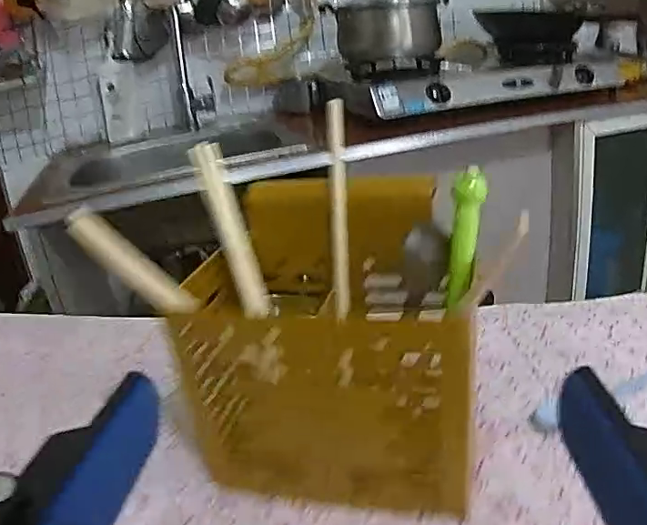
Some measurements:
Depth estimate for the spot at pixel 594,224, please. Give it in meters. Digits only. 1.305
Work out how far the spot at pixel 581,139 is from the camera's viewpoint. Give it in meters. Digits only. 1.182
Can you tell if the spot at pixel 589,315 is more than 1 metre away from the camera? Answer yes or no. No.
What is the distance between the camera and the spot at pixel 5,43? Give it in meters. Digits only. 1.169
how far between the spot at pixel 594,224 and the spot at pixel 5,43
Give it in meters. Digits only. 1.571
Could you estimate how far the spot at pixel 181,10 is from the camera? Give it in meters. Digits only. 1.241
If you measured from the camera, would the spot at pixel 123,207 or the spot at pixel 136,324 be closer? spot at pixel 136,324
